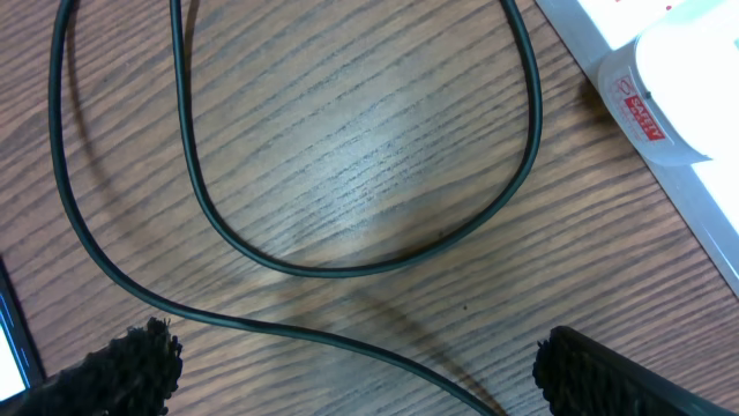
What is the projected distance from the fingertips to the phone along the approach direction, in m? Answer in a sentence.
The phone is 0.058 metres ahead.

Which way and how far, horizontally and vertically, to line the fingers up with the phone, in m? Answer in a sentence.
The move is 0.167 metres to the left and 0.076 metres down.

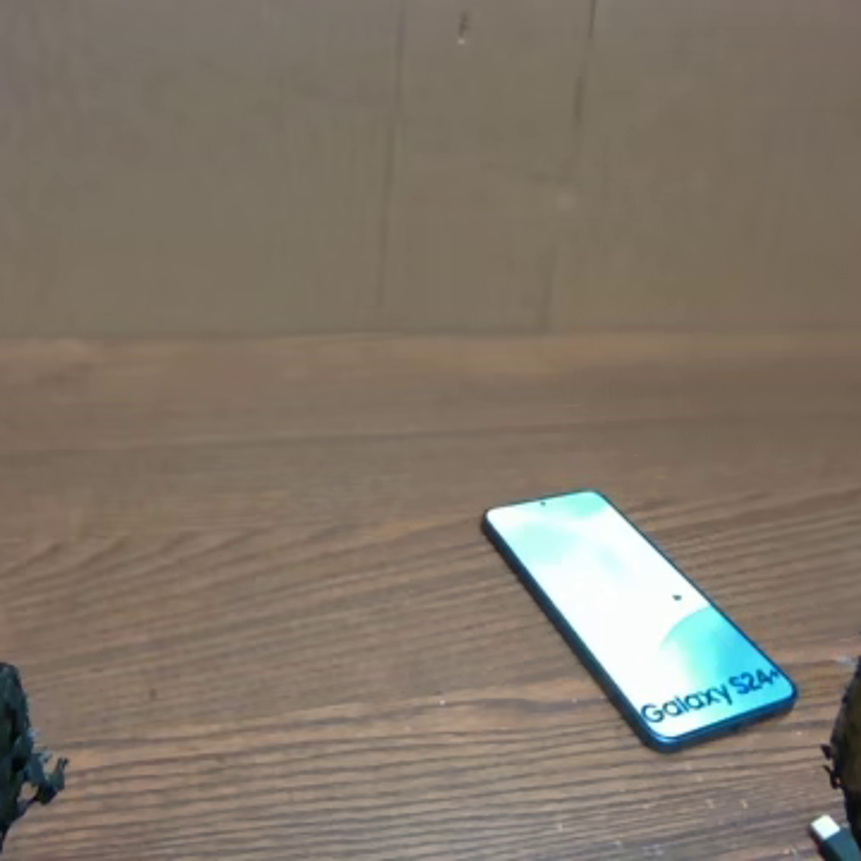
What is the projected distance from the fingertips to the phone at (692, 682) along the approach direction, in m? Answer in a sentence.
The phone is 0.173 metres ahead.

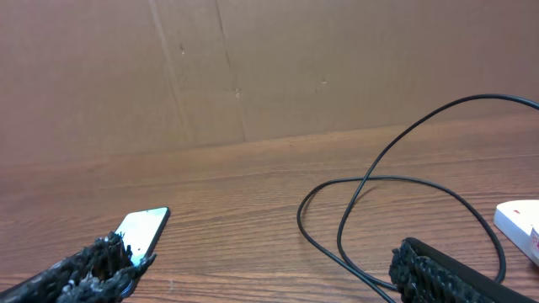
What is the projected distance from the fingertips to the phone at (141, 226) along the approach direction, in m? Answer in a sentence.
The phone at (141, 226) is 0.254 metres ahead.

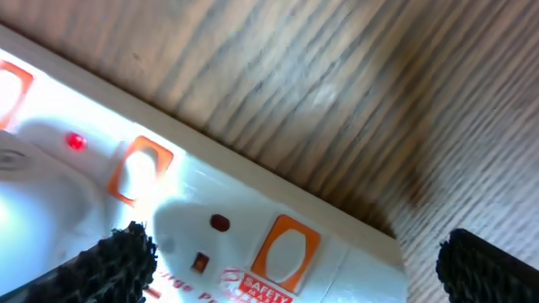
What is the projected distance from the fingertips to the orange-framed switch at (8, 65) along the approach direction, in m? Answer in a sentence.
The orange-framed switch at (8, 65) is 0.032 metres ahead.

